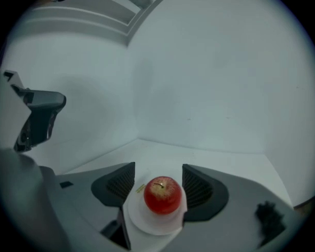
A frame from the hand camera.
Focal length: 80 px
the spot at (111, 81)-the apple at (162, 194) closer to camera = apple at (162, 194)
estimated depth of the spot at (159, 187) (millimeters) = 135
greater camera distance (the spot at (175, 131), the spot at (132, 104)) = spot at (132, 104)
the spot at (111, 81) to the apple at (162, 194) straight line (millimeters) = 638
the spot at (105, 125) depth (from camera) (millimeters) = 441
